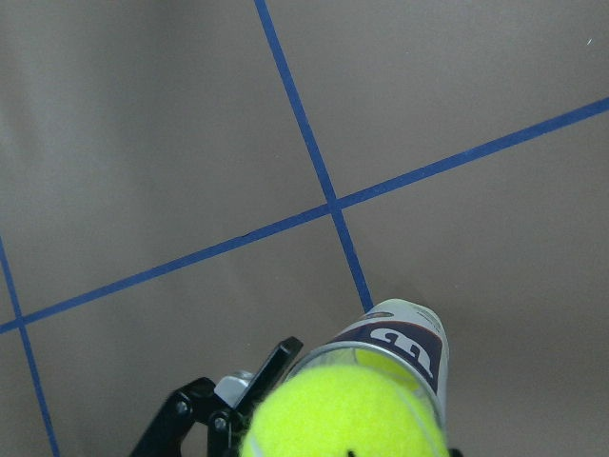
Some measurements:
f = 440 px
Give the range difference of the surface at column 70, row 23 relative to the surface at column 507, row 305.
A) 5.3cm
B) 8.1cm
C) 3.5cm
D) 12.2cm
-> D) 12.2cm
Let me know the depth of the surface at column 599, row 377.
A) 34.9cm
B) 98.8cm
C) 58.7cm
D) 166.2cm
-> A) 34.9cm
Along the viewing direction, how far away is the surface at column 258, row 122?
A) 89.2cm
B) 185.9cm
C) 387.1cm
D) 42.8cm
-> D) 42.8cm
